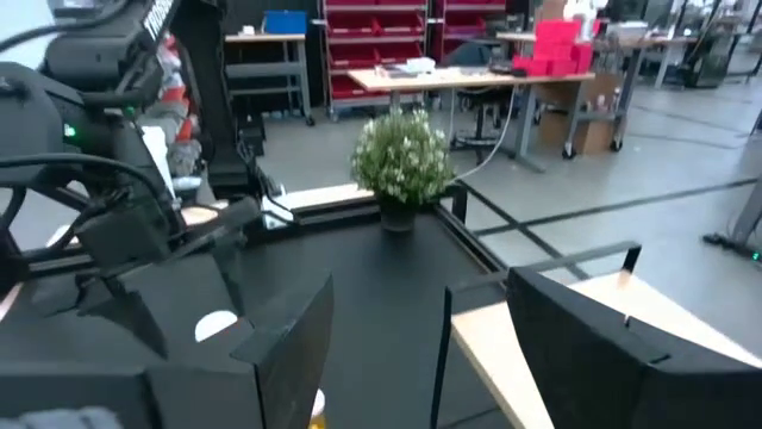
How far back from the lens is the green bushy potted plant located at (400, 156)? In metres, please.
0.611 m
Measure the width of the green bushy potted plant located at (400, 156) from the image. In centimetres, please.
14.8 cm
